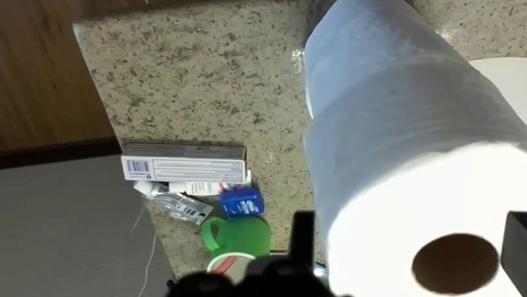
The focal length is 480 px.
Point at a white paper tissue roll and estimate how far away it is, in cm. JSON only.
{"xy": [428, 160], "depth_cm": 20.1}
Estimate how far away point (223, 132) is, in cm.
57.5
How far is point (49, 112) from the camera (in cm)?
151.7
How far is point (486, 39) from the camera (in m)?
0.520
